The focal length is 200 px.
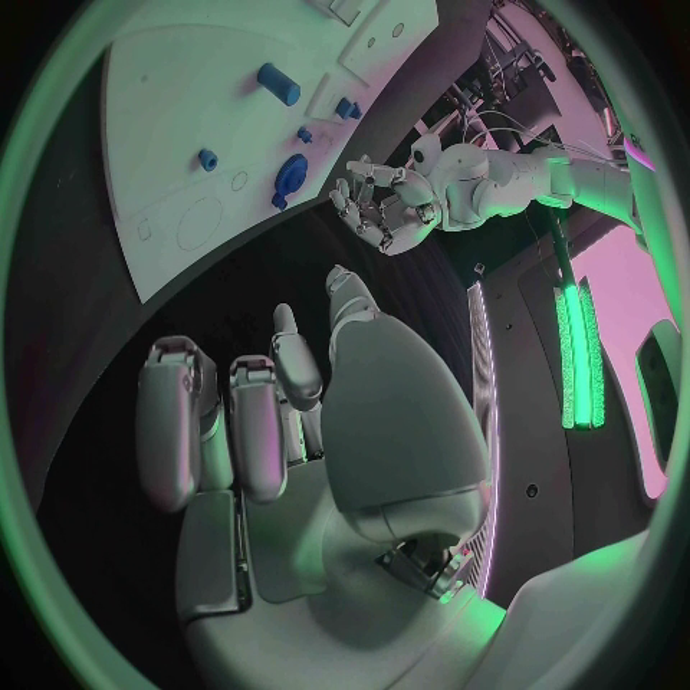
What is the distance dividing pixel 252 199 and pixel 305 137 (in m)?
0.103

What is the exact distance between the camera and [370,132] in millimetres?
353

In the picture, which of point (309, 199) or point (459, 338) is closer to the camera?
point (309, 199)

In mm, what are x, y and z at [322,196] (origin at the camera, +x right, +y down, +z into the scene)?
(-46, -314, 456)

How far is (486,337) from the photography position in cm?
225.4

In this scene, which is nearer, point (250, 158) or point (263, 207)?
point (250, 158)

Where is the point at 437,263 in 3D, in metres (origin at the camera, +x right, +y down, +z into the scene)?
(1.169, -0.774, 2.077)

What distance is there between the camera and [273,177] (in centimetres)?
24.0

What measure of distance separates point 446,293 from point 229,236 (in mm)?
2244

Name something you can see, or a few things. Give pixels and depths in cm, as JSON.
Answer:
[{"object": "gear", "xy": [288, 176], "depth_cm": 24.8}]

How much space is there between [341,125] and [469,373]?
236.0 centimetres

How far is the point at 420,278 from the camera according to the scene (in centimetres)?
157.9

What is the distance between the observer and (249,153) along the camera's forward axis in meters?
0.167

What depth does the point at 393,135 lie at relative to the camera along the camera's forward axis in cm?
47.1

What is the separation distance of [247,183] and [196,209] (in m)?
0.076

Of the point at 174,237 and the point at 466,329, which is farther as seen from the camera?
the point at 466,329

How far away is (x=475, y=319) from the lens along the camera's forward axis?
2479 millimetres

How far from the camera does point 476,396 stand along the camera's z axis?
1.886 meters
